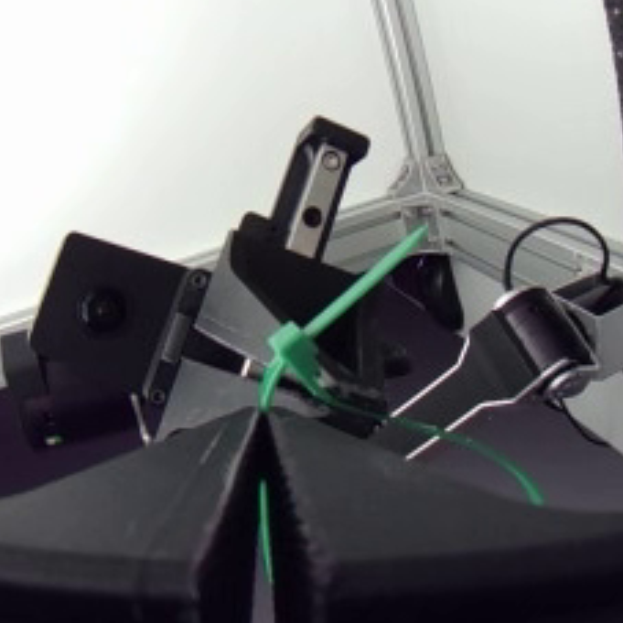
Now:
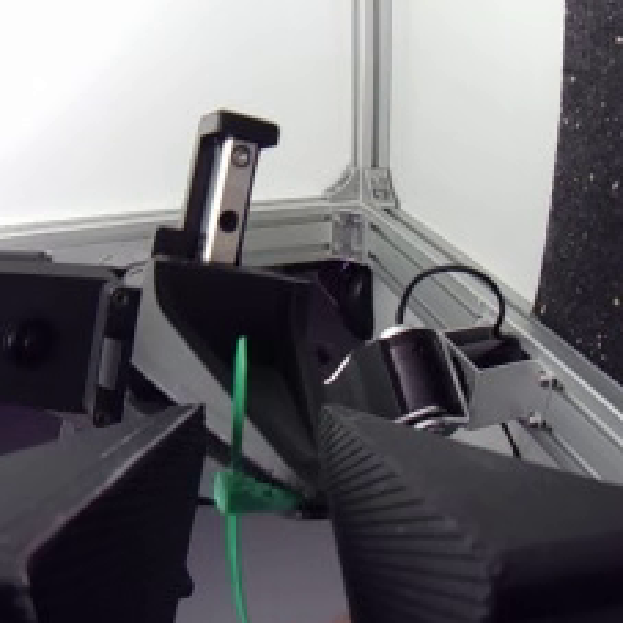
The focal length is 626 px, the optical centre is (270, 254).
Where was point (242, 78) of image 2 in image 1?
[283, 95]
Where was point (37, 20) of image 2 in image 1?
[66, 80]
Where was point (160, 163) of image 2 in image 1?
[216, 203]
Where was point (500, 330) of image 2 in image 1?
[606, 275]
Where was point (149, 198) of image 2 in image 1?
[217, 235]
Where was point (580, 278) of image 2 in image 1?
out of view
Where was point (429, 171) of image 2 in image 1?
[489, 144]
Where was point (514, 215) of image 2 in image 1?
[583, 166]
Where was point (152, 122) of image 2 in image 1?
[203, 157]
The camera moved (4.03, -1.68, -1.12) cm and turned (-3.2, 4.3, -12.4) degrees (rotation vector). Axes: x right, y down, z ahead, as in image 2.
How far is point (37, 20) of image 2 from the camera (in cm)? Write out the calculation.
Match in image 1: (66, 80)
Lens distortion: too large to triangulate
Depth by eye ≈ 67.1 cm
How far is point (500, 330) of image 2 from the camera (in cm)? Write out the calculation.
Match in image 1: (606, 275)
Lens distortion: too large to triangulate
Depth by eye ≈ 48.4 cm
